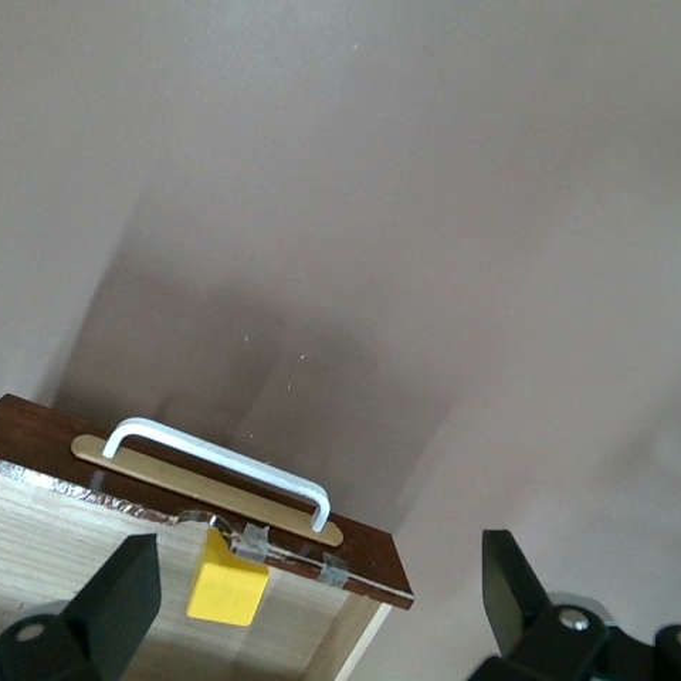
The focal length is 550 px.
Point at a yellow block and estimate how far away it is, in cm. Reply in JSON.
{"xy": [230, 582], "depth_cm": 39.4}
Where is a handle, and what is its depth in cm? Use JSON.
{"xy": [148, 429], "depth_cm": 37.0}
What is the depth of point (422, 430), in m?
0.570
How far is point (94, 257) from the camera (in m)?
0.467
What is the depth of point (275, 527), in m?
0.400
